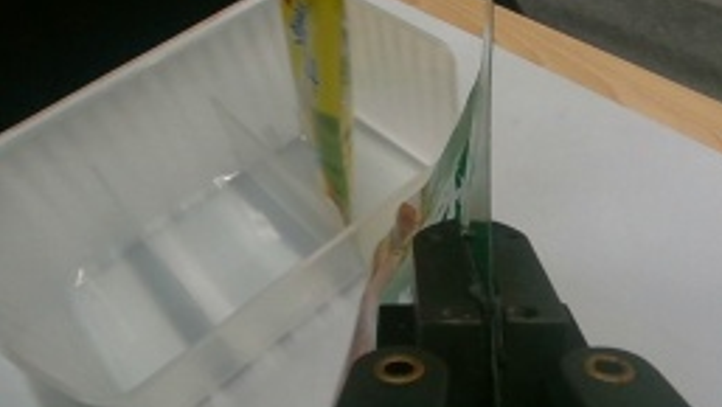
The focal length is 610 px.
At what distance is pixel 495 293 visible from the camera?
0.084m

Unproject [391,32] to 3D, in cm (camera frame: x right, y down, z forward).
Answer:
(1.8, -9.5, 34.5)

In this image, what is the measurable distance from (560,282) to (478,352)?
0.805 feet

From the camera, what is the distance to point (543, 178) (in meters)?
0.356

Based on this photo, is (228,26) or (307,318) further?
(228,26)

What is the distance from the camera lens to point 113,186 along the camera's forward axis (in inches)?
14.22

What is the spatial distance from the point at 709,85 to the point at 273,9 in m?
1.246

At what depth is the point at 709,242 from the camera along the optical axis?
1.000 ft

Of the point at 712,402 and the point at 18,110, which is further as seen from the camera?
the point at 18,110

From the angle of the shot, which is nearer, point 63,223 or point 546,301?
point 546,301

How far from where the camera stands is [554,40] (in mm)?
474

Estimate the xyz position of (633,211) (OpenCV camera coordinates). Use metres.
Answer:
(0.151, 0.005, 0.327)

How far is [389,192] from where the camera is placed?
14.79 inches

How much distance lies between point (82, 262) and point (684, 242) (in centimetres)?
33.8

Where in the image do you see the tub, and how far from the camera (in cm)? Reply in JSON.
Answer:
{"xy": [167, 248], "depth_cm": 37.7}

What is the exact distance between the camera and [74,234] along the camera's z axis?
35.9cm

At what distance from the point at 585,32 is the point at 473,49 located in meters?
1.200

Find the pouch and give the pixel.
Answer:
(470, 152)

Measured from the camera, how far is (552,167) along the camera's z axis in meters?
0.360
